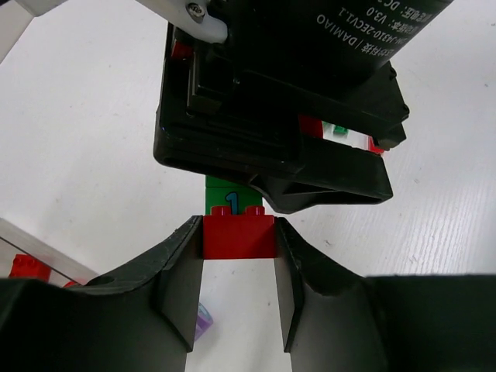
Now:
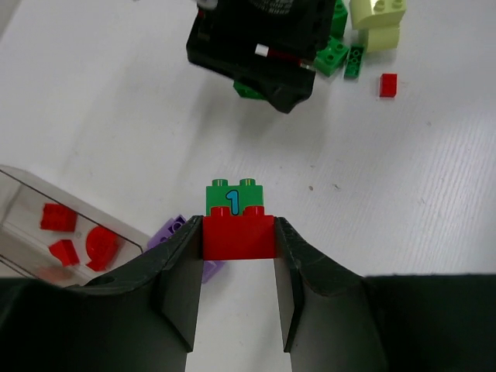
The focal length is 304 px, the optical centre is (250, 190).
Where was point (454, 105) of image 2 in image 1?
[440, 164]
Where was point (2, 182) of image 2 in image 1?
out of view
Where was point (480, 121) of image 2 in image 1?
[465, 180]
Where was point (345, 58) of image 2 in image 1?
hidden
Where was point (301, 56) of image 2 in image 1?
moved
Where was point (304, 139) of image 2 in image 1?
hidden
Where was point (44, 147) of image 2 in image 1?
[22, 193]
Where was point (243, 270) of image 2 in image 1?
[230, 331]
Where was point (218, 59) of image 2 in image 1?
moved
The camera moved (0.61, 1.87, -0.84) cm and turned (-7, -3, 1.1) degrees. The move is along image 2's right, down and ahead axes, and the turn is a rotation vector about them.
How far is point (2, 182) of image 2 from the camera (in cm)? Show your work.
Same point in image 1: out of view, so can't triangulate
Estimated depth ≈ 36.7 cm
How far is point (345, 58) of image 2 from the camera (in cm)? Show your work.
Same point in image 1: hidden, so can't triangulate
Estimated depth ≈ 34.5 cm
